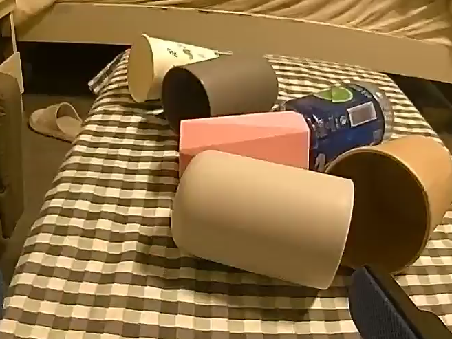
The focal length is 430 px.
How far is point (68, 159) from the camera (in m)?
0.355
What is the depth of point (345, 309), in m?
0.236
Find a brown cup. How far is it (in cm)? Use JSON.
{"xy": [394, 201], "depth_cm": 29.4}
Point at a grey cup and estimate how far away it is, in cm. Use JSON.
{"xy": [219, 92], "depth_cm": 35.8}
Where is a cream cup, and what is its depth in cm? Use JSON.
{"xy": [263, 218], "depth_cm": 22.8}
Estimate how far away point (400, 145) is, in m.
0.256
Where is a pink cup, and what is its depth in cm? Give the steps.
Pixel: (246, 140)
Opposite edges: (179, 145), (309, 139)
Apparent span = sqrt((309 - 179)**2 + (145 - 139)**2) = 130 px
Actual span ~ 9.4 cm
Distance from the camera = focal length * actual span / apparent span = 430 * 9.4 / 130 = 31.1 cm
